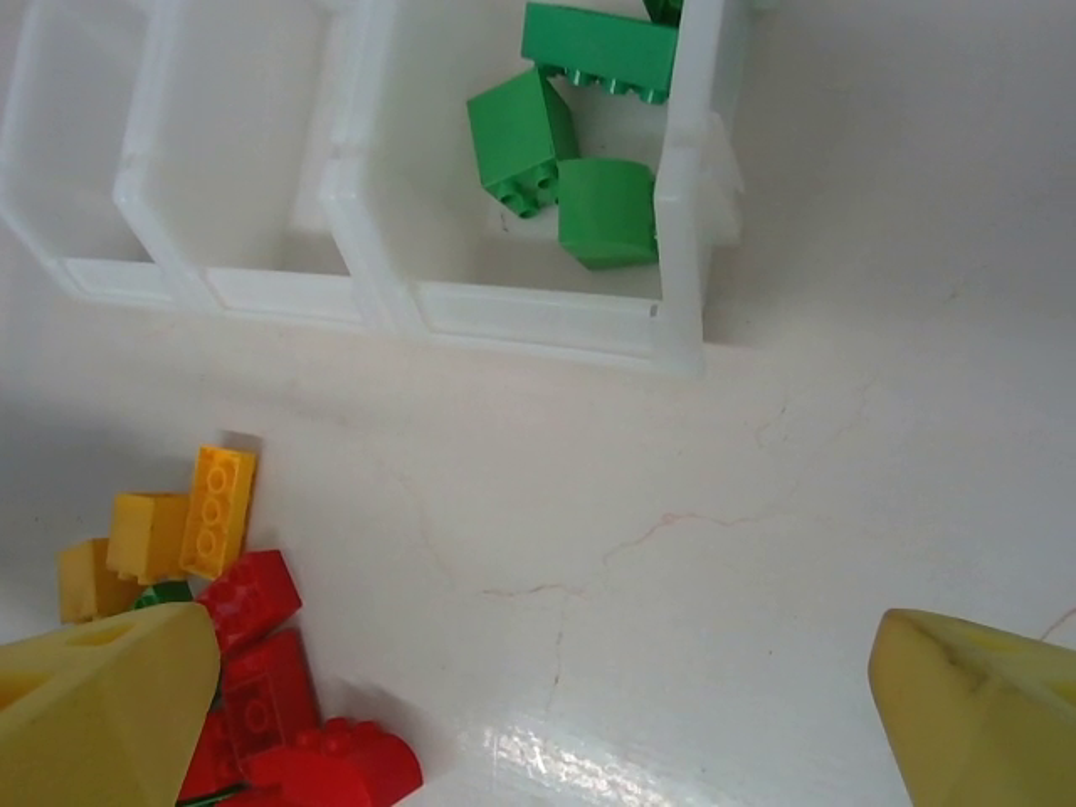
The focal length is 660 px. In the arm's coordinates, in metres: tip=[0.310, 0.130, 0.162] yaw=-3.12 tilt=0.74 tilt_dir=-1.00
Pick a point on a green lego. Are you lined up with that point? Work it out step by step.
Green lego: at (522, 121)
Where the gripper would land if it went straight down: (729, 559)
Error right in the picture ≈ -0.062 m
Error up in the picture ≈ 0.158 m
Picture right, in the arm's axes = (cos(yaw), sin(yaw)) = (cos(-3.12), sin(-3.12)) = (-1.000, -0.022)
Picture up, in the arm's axes = (-sin(yaw), cos(yaw)) = (0.022, -1.000)
Move = error right · picture right + error up · picture up = -0.062 · (-1.000, -0.022) + 0.158 · (0.022, -1.000) = (0.065, -0.157) m
Goal = tip + move = (0.310, 0.130) + (0.065, -0.157) = (0.375, -0.027) m
Distance to move = √(0.065² + (-0.157)²) = 0.170 m
Lined up (within 0.02 m)? 0.170 ≥ 0.02, so no
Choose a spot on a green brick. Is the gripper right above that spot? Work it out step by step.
Green brick: at (607, 194)
Where the gripper would land if it went straight down: (729, 559)
Error right in the picture ≈ -0.031 m
Error up in the picture ≈ 0.127 m
Picture right, in the arm's axes = (cos(yaw), sin(yaw)) = (cos(-3.12), sin(-3.12)) = (-1.000, -0.022)
Picture up, in the arm's axes = (-sin(yaw), cos(yaw)) = (0.022, -1.000)
Move = error right · picture right + error up · picture up = -0.031 · (-1.000, -0.022) + 0.127 · (0.022, -1.000) = (0.034, -0.126) m
Goal = tip + move = (0.310, 0.130) + (0.034, -0.126) = (0.344, 0.004) m
Distance to move = √(0.034² + (-0.126)²) = 0.131 m
Lined up (within 0.02 m)? 0.131 ≥ 0.02, so no
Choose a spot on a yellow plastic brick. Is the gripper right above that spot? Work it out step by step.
Yellow plastic brick: at (214, 533)
Where the gripper would land if it went straight down: (729, 559)
Error right in the picture ≈ -0.247 m
Error up in the picture ≈ 0.002 m
Picture right, in the arm's axes = (cos(yaw), sin(yaw)) = (cos(-3.12), sin(-3.12)) = (-1.000, -0.022)
Picture up, in the arm's axes = (-sin(yaw), cos(yaw)) = (0.022, -1.000)
Move = error right · picture right + error up · picture up = -0.247 · (-1.000, -0.022) + 0.002 · (0.022, -1.000) = (0.247, 0.003) m
Goal = tip + move = (0.310, 0.130) + (0.247, 0.003) = (0.557, 0.133) m
Distance to move = √(0.247² + 0.003²) = 0.247 m
Lined up (within 0.02 m)? 0.247 ≥ 0.02, so no
